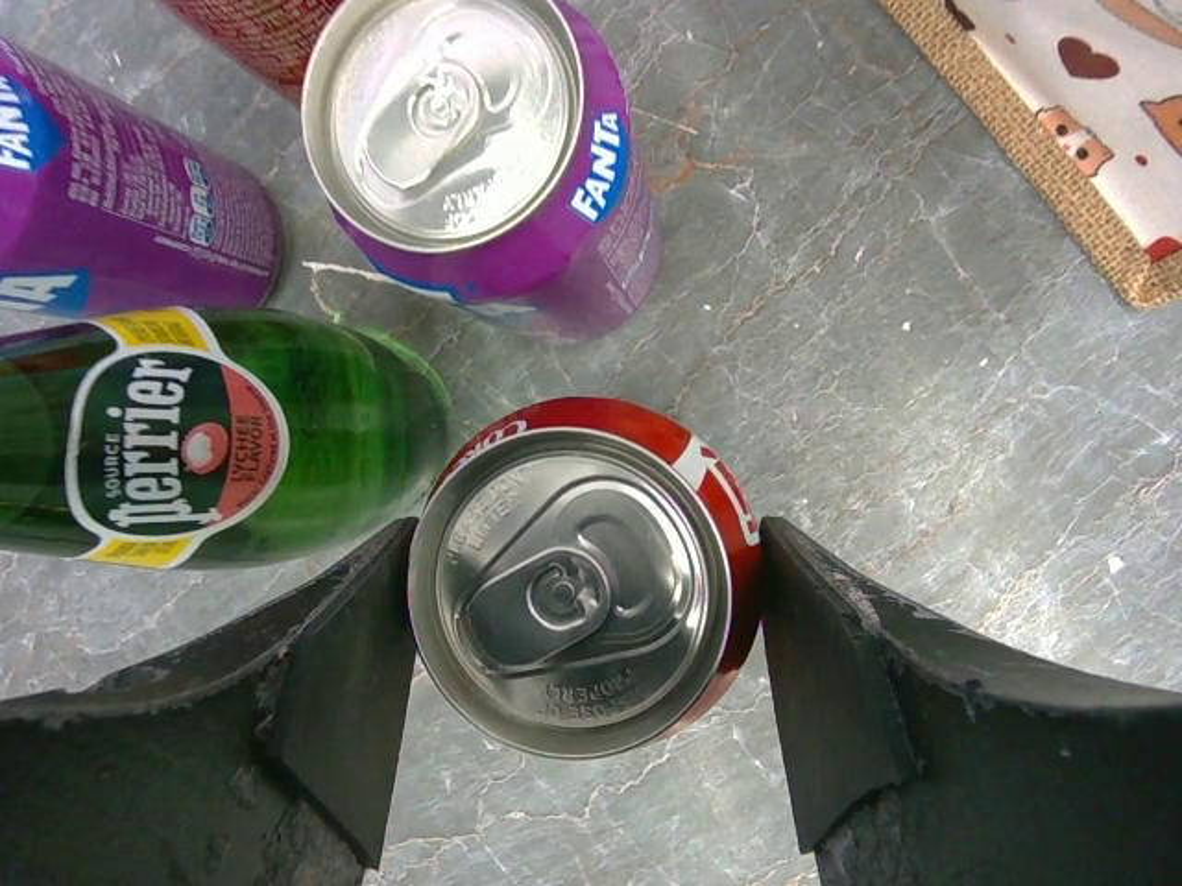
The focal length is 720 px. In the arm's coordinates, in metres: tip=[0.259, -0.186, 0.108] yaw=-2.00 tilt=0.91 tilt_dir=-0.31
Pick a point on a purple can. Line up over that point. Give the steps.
Purple can: at (124, 216)
Going straight down, the gripper lands at: (590, 534)
Error right in the image: about -0.123 m
Error up in the image: about 0.079 m
Image right, in the arm's axes = (cos(yaw), sin(yaw)) = (cos(-2.00), sin(-2.00)) = (-0.416, -0.909)
Image up, in the arm's axes = (-sin(yaw), cos(yaw)) = (0.909, -0.416)
Move = error right * image right + error up * image up = -0.123 * (-0.416, -0.909) + 0.079 * (0.909, -0.416) = (0.123, 0.079) m
Goal = tip + move = (0.259, -0.186) + (0.123, 0.079) = (0.382, -0.107) m
Distance to move = sqrt(0.123^2 + 0.079^2) = 0.146 m
Lined up before the move (within 0.02 m)? 0.146 >= 0.02, so no
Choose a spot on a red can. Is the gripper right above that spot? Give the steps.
Red can: at (268, 35)
Going straight down, the gripper lands at: (590, 534)
Error right in the image: about -0.079 m
Error up in the image: about 0.119 m
Image right, in the arm's axes = (cos(yaw), sin(yaw)) = (cos(-2.00), sin(-2.00)) = (-0.416, -0.909)
Image up, in the arm's axes = (-sin(yaw), cos(yaw)) = (0.909, -0.416)
Move = error right * image right + error up * image up = -0.079 * (-0.416, -0.909) + 0.119 * (0.909, -0.416) = (0.141, 0.022) m
Goal = tip + move = (0.259, -0.186) + (0.141, 0.022) = (0.400, -0.164) m
Distance to move = sqrt(0.141^2 + 0.022^2) = 0.143 m
Lined up (within 0.02 m)? 0.143 >= 0.02, so no
